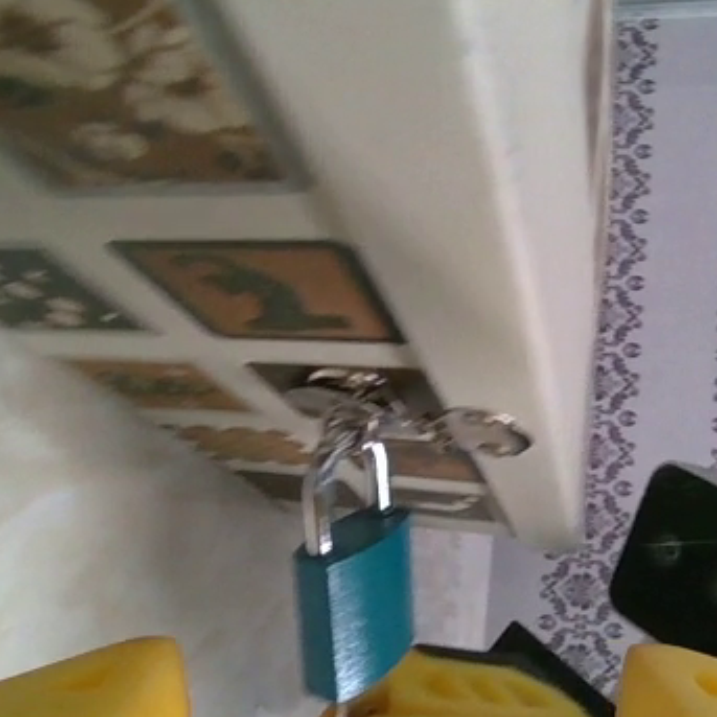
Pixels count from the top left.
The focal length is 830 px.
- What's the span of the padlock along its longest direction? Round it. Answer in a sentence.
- Physically, the padlock is about 4 centimetres in length.
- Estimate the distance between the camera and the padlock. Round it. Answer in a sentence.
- The range from the camera to the padlock is 13 centimetres.
